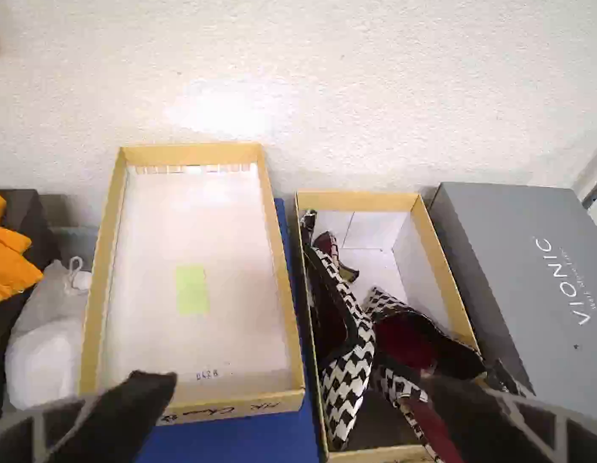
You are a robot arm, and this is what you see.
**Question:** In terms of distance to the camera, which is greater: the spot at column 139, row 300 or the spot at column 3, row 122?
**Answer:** the spot at column 3, row 122

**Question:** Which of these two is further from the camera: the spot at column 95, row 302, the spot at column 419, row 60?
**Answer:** the spot at column 419, row 60

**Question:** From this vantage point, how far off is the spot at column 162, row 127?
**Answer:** 43.5 cm

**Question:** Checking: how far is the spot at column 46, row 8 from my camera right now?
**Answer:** 33.0 cm

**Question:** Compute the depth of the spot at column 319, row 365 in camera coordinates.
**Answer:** 34.2 cm

